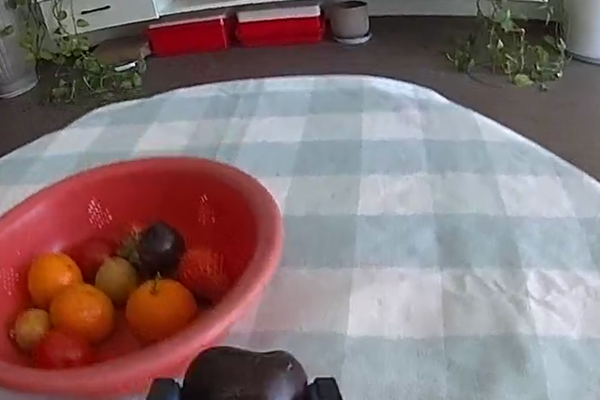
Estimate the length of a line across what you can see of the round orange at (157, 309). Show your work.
True size ≈ 3.8 cm
Edge pixels: (129, 326), (188, 291)
Size in pixels = √((188 - 129)² + (326 - 291)²) = 69 px
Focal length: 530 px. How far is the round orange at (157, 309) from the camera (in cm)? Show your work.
Depth = focal length · true size / size in pixels = 530 · 3.8 / 69 = 29.2 cm
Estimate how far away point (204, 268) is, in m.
0.296
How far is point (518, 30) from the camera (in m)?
1.563
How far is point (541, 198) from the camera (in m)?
0.339
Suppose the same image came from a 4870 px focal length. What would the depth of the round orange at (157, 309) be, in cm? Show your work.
Depth = focal length · true size / size in pixels = 4870 · 3.8 / 69 = 268.2 cm
